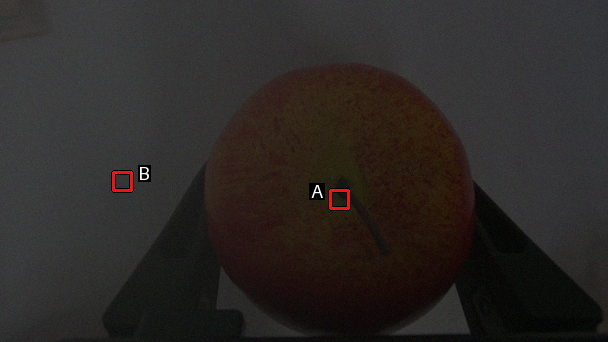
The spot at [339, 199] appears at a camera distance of 7.1 cm.
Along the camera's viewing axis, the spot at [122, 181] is 13.6 cm out.
